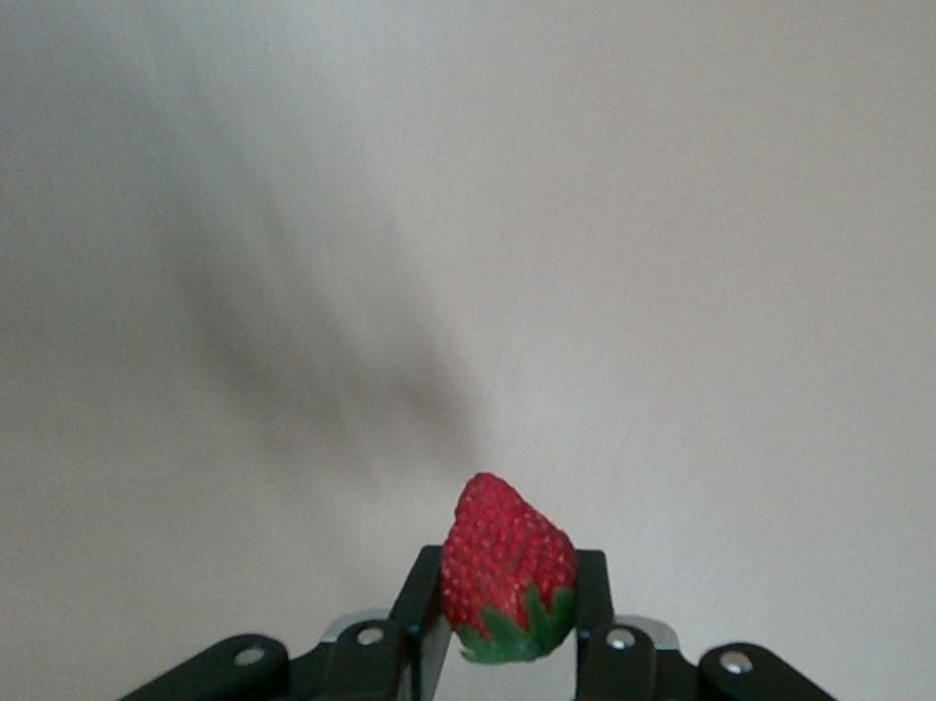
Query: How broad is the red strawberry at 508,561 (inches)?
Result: 1.1 inches
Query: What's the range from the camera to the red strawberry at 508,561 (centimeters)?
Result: 13.5 centimeters
